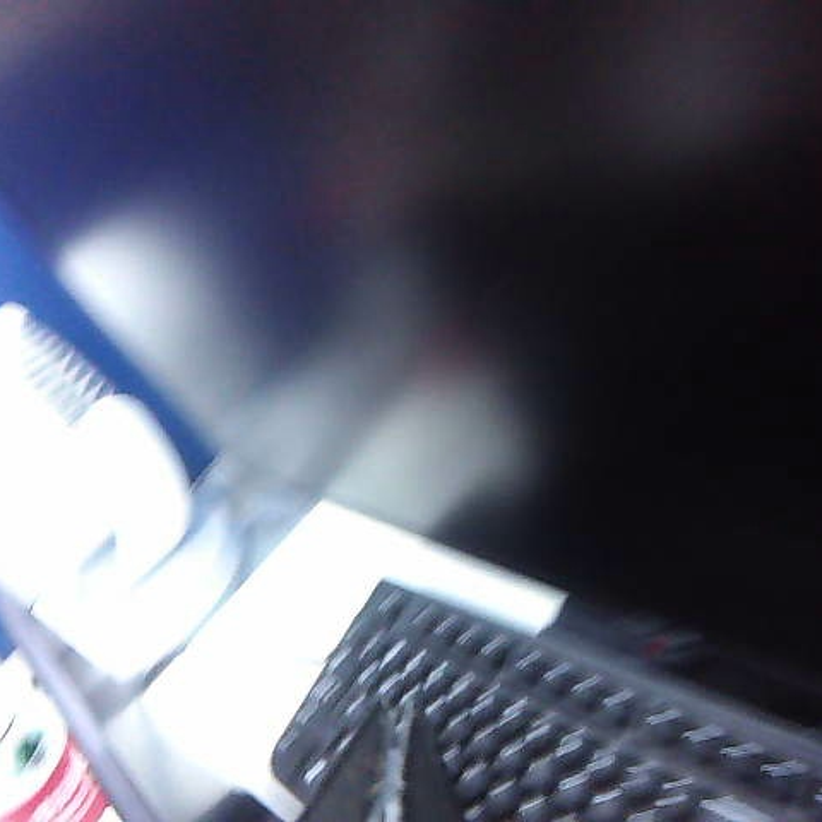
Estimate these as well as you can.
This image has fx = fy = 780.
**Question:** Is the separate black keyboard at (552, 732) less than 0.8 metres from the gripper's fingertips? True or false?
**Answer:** true

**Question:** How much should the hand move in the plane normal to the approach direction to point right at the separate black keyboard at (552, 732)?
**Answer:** 0.048 metres right and 0.275 metres down

